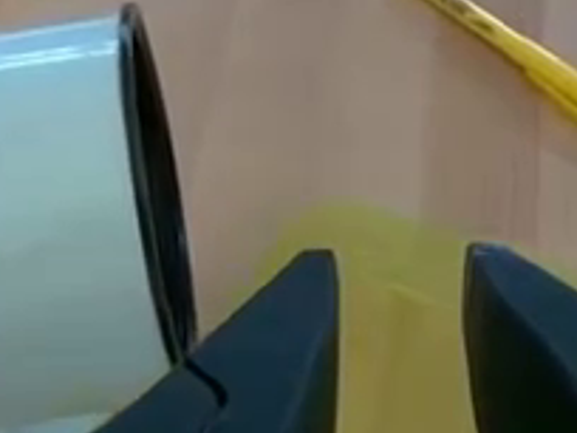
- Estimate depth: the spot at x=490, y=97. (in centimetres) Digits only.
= 40.3
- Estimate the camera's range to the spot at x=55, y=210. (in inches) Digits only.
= 8.1
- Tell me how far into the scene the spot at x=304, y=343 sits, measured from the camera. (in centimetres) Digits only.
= 7.9
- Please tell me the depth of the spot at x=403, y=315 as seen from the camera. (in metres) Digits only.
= 0.363
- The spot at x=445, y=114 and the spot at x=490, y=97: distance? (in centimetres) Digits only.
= 2.2
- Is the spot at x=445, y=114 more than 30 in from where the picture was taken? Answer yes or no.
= no
